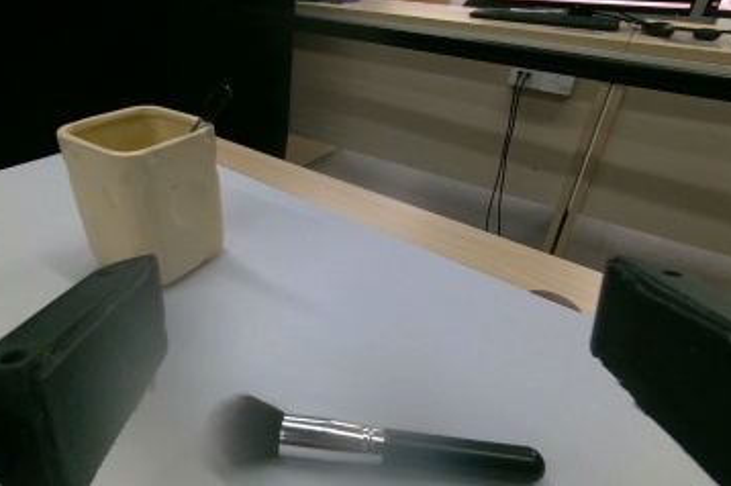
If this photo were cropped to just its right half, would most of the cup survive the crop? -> no
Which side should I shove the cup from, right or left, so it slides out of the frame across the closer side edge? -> right
